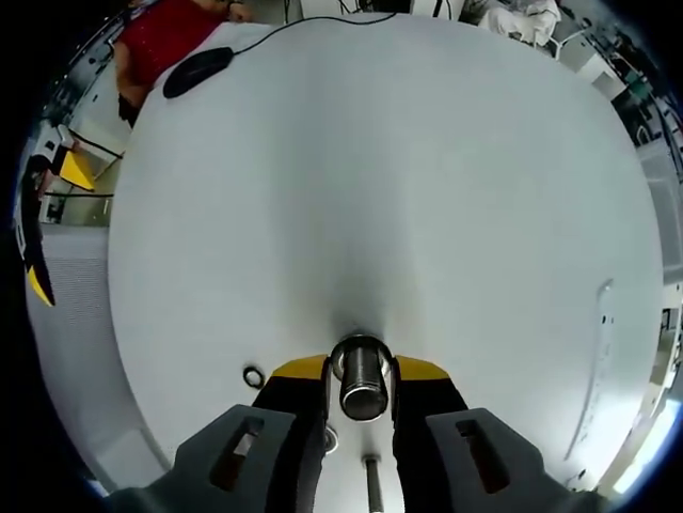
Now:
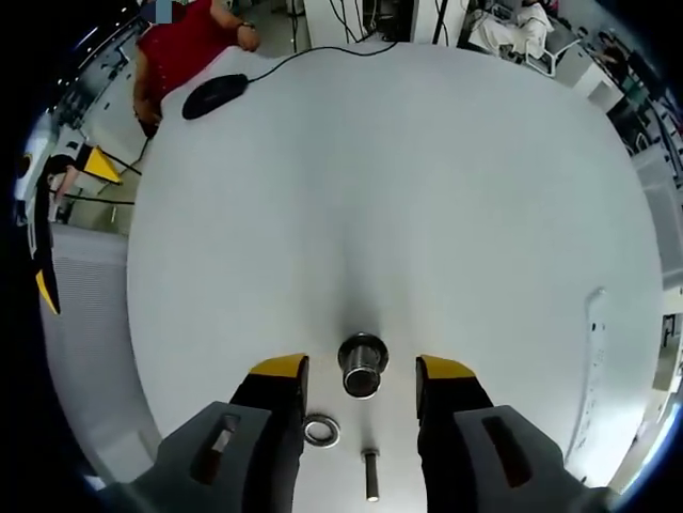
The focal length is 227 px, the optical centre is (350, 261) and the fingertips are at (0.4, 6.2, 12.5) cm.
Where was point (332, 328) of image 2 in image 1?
[327, 329]
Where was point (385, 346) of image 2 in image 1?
[387, 348]
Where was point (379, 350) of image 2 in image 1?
[382, 351]
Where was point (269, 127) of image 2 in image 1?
[255, 99]
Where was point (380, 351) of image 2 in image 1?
[383, 353]
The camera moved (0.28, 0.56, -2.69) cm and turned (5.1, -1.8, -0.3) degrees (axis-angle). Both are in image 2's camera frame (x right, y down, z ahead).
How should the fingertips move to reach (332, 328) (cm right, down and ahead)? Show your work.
Match in image 1: (327, 329)
Lens distortion: small
With the camera's turn undone = (327, 329) rotated by (-5.1, 1.8, 0.3) degrees = (333, 351)
Shift in y = 351 - 328 = 23 px
Pixels from centre = 351 - 261 = 90 px
Depth = (focal length * move down - pixels from centre * move ahead) / shift = (227 * 0.56 - 90 * (-2.69)) / 23 = (127.12 - (-242.1)) / 23 = 369.22 / 23 = 16.1 cm
Right of the camera ≈ -1.3 cm
Down from the camera ≈ 4.9 cm
Offset = (right, down, depth) - fingertips = (-1.3, 4.9, 16.1) - (0.4, 6.2, 12.5) = (-1.7, -1.3, 3.6) cm
Would the fingertips close on that exact spot? no
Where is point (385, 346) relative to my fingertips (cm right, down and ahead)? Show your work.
Match in image 1: (387, 348)
Lens distortion: small
With the camera's turn undone = (387, 348) rotated by (-5.1, 1.8, 0.3) degrees = (395, 373)
Shift in y = 373 - 346 = 27 px
Pixels from centre = 373 - 261 = 112 px
Depth = (focal length * move down - pixels from centre * move ahead) / shift = (227 * 0.56 - 112 * (-2.69)) / 27 = (127.12 - (-301.28)) / 27 = 428.4 / 27 = 15.9 cm
Right of the camera ≈ 2.7 cm
Down from the camera ≈ 6.4 cm
Offset = (right, down, depth) - fingertips = (2.7, 6.4, 15.9) - (0.4, 6.2, 12.5) = (2.3, 0.2, 3.4) cm
Would the fingertips close on that exact spot? no
